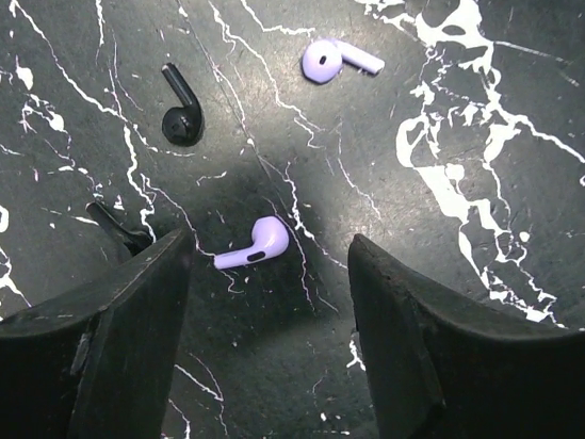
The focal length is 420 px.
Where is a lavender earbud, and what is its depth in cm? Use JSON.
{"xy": [325, 55], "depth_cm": 16.1}
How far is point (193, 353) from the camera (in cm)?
18.2
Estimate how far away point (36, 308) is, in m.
0.079
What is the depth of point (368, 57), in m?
0.168
